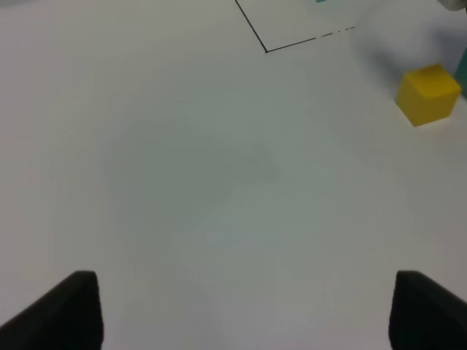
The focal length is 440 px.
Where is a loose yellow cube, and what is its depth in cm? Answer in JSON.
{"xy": [428, 94], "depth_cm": 41.4}
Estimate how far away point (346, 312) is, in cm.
32.5
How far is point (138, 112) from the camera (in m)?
0.455
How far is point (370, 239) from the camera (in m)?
0.362
